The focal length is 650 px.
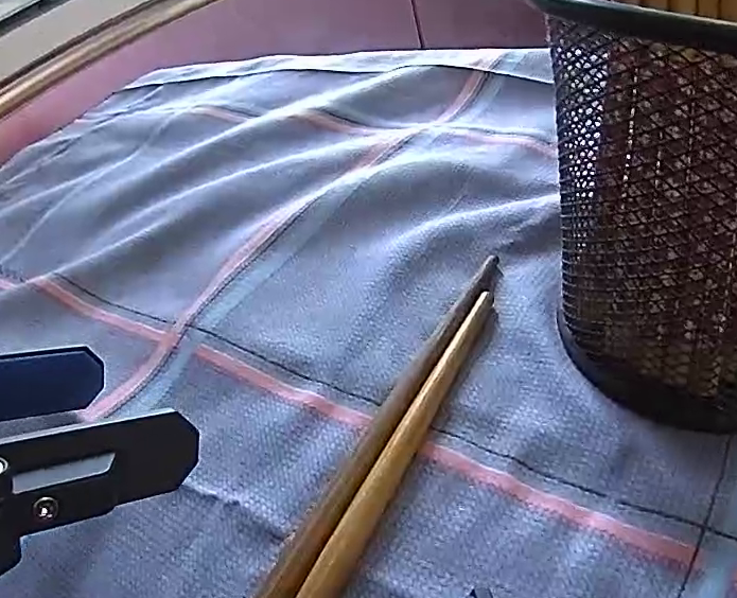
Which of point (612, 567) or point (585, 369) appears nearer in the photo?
point (612, 567)

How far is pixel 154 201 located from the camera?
0.295 meters

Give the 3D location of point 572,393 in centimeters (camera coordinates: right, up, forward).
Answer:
(5.2, -2.3, 15.8)

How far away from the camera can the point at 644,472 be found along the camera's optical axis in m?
0.135

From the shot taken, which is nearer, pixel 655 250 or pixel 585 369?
pixel 655 250

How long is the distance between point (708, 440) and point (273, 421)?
0.369 feet

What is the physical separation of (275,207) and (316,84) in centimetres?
13.4

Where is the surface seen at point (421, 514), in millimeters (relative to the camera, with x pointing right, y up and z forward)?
(12, -48, 140)

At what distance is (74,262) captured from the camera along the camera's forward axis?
25.8 cm

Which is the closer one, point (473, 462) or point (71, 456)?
point (71, 456)

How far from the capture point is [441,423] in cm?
16.0

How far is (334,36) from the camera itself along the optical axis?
35.29 inches

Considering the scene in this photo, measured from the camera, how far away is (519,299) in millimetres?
190

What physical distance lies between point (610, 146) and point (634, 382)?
5.9 centimetres

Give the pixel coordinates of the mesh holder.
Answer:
[711,189]

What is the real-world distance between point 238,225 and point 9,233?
15.9 cm

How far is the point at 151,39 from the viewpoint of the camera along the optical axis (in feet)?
2.177

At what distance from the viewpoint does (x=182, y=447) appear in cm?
13.2
